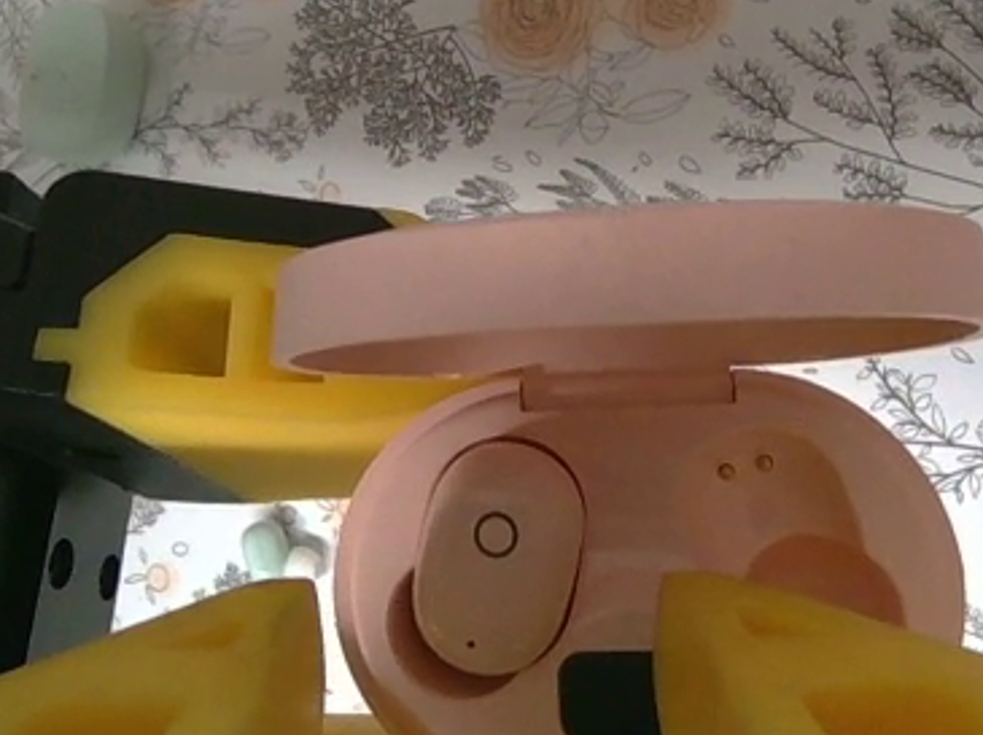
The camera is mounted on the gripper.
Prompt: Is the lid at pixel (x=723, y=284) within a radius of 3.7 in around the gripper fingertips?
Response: yes

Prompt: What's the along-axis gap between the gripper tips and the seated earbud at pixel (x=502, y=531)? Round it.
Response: roughly 1 cm

